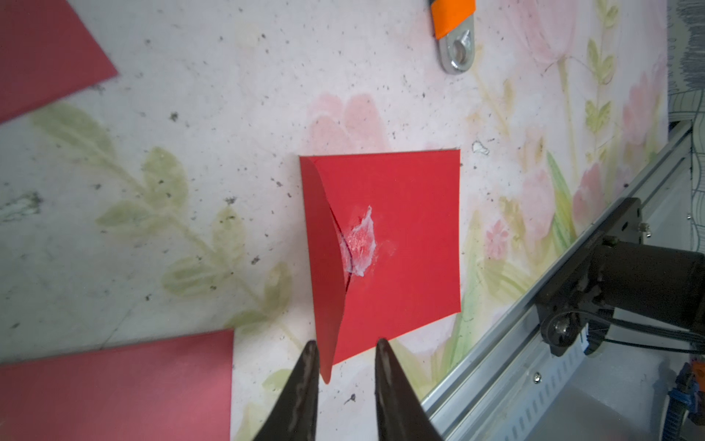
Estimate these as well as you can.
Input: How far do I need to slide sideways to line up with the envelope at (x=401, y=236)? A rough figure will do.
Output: 3 centimeters to the right.
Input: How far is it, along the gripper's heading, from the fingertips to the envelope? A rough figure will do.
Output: 7 centimeters.
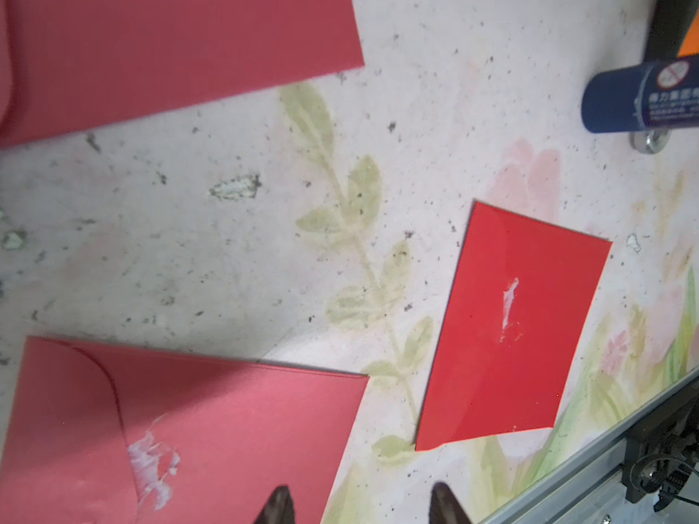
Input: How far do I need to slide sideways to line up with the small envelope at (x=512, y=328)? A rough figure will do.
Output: 8 centimeters to the right.
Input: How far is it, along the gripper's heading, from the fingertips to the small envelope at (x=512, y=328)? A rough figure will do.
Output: 10 centimeters.
